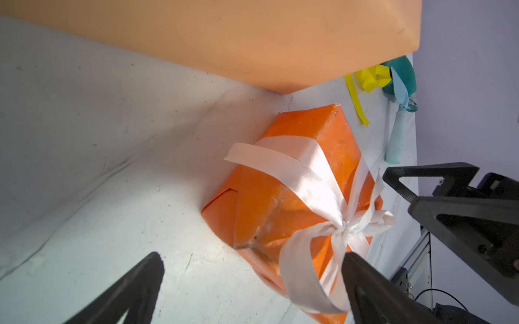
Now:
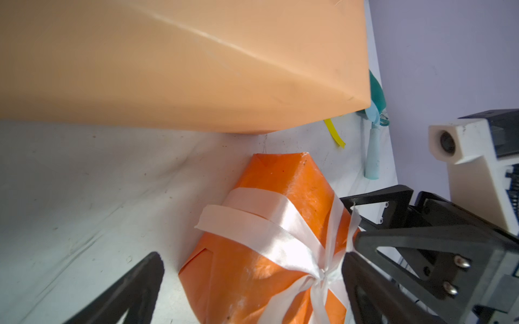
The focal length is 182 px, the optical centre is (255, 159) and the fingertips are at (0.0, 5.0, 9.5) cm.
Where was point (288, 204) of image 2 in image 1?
[317, 149]
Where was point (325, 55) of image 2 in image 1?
out of view
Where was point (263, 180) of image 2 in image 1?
[290, 129]
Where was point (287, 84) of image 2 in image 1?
[342, 1]
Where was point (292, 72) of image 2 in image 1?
out of view
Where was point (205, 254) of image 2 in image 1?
[229, 193]
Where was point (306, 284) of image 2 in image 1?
[328, 230]
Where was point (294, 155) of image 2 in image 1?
[324, 107]
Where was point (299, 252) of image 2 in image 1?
[325, 196]
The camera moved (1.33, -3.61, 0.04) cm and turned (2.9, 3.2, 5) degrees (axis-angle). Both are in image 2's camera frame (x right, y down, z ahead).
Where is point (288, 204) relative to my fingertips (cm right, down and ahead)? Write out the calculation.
Match in image 1: (317, 149)
Lens distortion: small
Without the rotation = (317, 149) rotated by (-2.9, -3.2, -5) degrees = (305, 153)
Shift in y = 153 - 204 = -51 px
Pixels from centre = 153 - 159 = -6 px
Depth = (focal length * move down - pixels from centre * move ahead) / shift = (182 * (-3.61) - (-6) * 0.04) / (-51) = (-657.02 - (-0.24)) / (-51) = -656.78 / (-51) = 12.9 cm
Right of the camera: about 2.3 cm
Down from the camera: about 3.0 cm
From the fingertips = (right, down, depth) - fingertips = (2.3, 3.0, 12.9) - (0.0, 5.0, 9.5) = (2.3, -2.0, 3.4) cm
Would closing now pinch that exact spot? no
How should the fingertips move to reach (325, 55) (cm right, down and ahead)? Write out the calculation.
Match in image 1: out of view, so can't triangulate
Depth by eye: about 9.1 cm
Right of the camera: about 3.5 cm
Down from the camera: about -4.9 cm
From the fingertips = (right, down, depth) - fingertips = (3.5, -4.9, 9.1) - (0.0, 5.0, 9.5) = (3.5, -9.9, -0.4) cm
Would closing now pinch that exact spot? no
